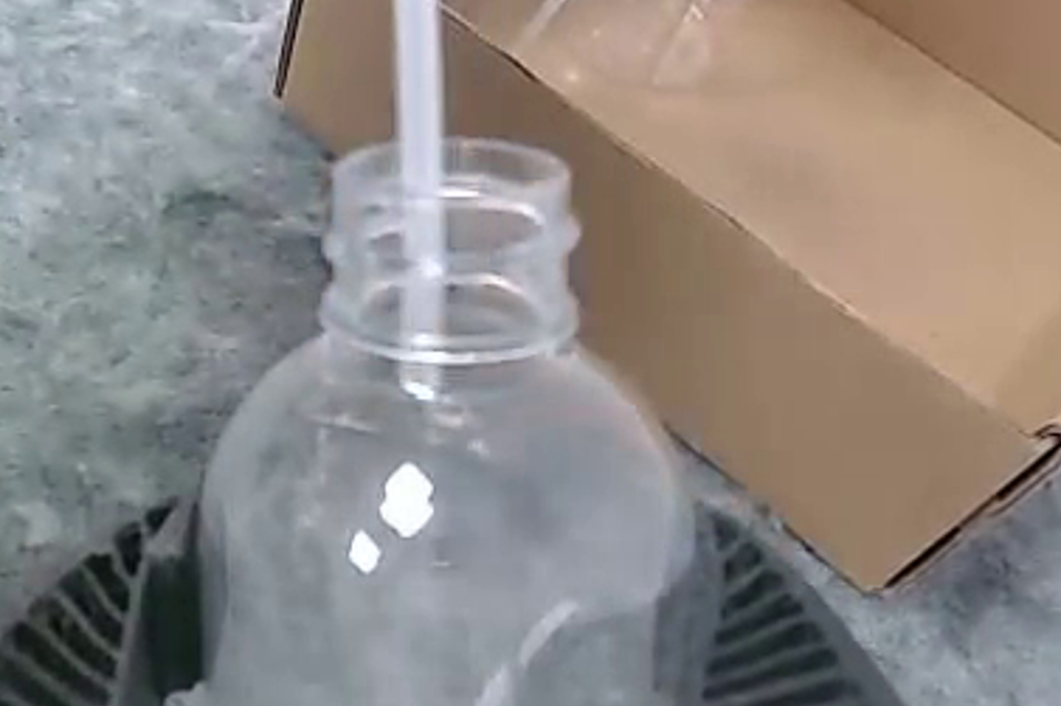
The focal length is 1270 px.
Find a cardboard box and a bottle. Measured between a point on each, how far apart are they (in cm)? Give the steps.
Cardboard box: pixel (885, 277), depth ≈ 27.6 cm
Bottle: pixel (460, 572), depth ≈ 10.4 cm
Difference in the image plane ≈ 10.7 cm
Depth difference = 27.6 − 10.4 = 17.2 cm
Distance = √(difference in the image plane² + depth difference²) = √(10.7² + 17.2²) = 20.3 cm
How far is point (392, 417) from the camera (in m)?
0.11
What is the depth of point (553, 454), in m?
0.11
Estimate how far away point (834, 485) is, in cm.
22.2
